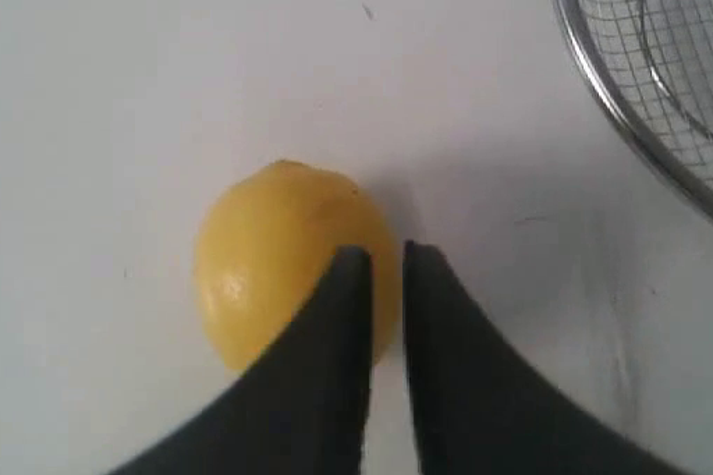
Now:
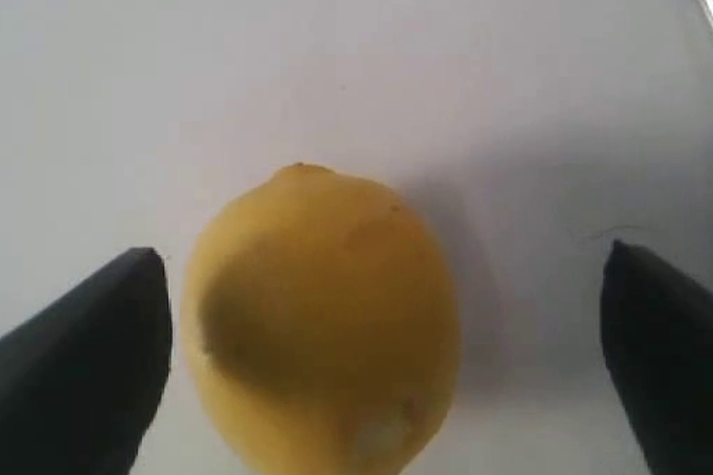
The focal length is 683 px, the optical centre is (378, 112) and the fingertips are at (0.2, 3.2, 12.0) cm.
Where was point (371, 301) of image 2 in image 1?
[331, 254]
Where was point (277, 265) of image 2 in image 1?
[263, 230]
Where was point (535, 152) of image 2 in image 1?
[467, 157]
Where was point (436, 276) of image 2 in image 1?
[382, 238]
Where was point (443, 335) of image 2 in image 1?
[385, 280]
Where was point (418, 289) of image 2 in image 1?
[367, 246]
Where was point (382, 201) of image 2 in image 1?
[344, 186]
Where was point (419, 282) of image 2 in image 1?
[369, 241]
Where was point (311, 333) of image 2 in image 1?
[285, 276]
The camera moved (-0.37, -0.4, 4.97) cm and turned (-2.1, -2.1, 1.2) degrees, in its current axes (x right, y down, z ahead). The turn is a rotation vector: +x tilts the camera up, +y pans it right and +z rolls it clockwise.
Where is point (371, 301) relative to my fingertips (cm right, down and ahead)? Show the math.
Same point in image 1: (331, 254)
Lens distortion: small
Corrected for the turn = (331, 254) rotated by (2.1, 2.1, -1.2) degrees = (359, 229)
Parallax in y = 229 - 301 = -72 px
Pixels from centre = 229 - 112 = 117 px
Depth = (focal length * move down - pixels from centre * move ahead) / parallax = (683 * (-0.4) - 117 * 4.97) / (-72) = (-273.2 - 581.49) / (-72) = -854.69 / (-72) = 11.9 cm
Right of the camera = (x - centre x) * depth / focal length = (371 - 378) * 11.9 / 683 = -0.1 cm
Down from the camera = (y - centre y) * depth / focal length = (301 - 112) * 11.9 / 683 = 3.3 cm
Offset = (right, down, depth) - fingertips = (-0.1, 3.3, 11.9) - (0.2, 3.2, 12.0) = (-0.3, 0.1, -0.1) cm
Is that point where the fingertips would close? yes
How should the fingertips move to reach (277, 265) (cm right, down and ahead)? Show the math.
Same point in image 1: (263, 230)
Lens distortion: small
Corrected for the turn = (263, 230) rotated by (2.1, 2.1, -1.2) degrees = (291, 206)
Parallax in y = 206 - 265 = -59 px
Pixels from centre = 206 - 112 = 94 px
Depth = (focal length * move down - pixels from centre * move ahead) / parallax = (683 * (-0.4) - 94 * 4.97) / (-59) = (-273.2 - 467.18) / (-59) = -740.38 / (-59) = 12.5 cm
Right of the camera = (x - centre x) * depth / focal length = (277 - 378) * 12.5 / 683 = -1.8 cm
Down from the camera = (y - centre y) * depth / focal length = (265 - 112) * 12.5 / 683 = 2.8 cm
Offset = (right, down, depth) - fingertips = (-1.8, 2.8, 12.5) - (0.2, 3.2, 12.0) = (-2.0, -0.4, 0.5) cm
Is that point where the fingertips would close? maybe
